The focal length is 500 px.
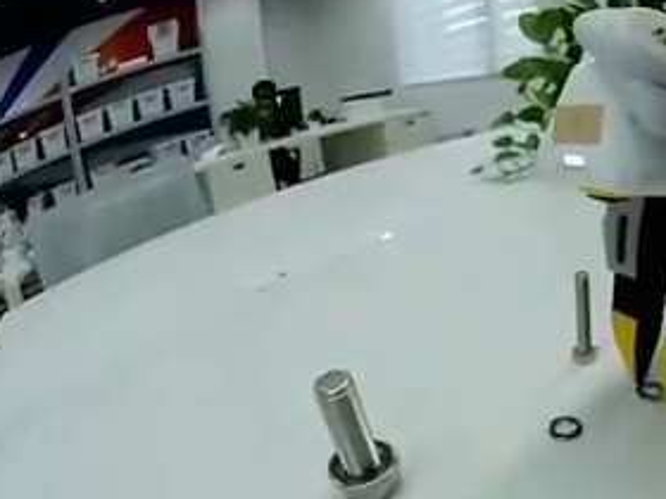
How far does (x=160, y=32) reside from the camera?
506.2 centimetres

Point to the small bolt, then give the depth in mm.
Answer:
[583,319], 275 mm

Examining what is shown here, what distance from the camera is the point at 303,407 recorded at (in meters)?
0.322

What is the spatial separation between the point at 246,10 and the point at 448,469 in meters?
6.170

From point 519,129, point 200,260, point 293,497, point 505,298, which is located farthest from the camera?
point 519,129

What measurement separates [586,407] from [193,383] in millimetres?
302

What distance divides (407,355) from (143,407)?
0.224 metres

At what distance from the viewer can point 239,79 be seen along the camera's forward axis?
18.364 ft

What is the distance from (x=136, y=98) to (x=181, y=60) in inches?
25.60

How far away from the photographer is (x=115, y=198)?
1.103 metres

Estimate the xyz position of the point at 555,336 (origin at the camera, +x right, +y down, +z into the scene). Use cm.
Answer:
(15.3, 6.0, 32.0)

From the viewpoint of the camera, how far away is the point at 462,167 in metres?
0.987

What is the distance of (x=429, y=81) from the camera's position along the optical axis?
4171 millimetres

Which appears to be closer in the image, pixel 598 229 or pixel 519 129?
pixel 598 229

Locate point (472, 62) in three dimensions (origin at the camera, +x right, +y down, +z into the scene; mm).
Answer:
(979, -1472, 3625)

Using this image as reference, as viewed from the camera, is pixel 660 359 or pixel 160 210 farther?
pixel 160 210

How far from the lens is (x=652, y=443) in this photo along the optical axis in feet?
0.649

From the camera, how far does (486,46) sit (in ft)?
11.287
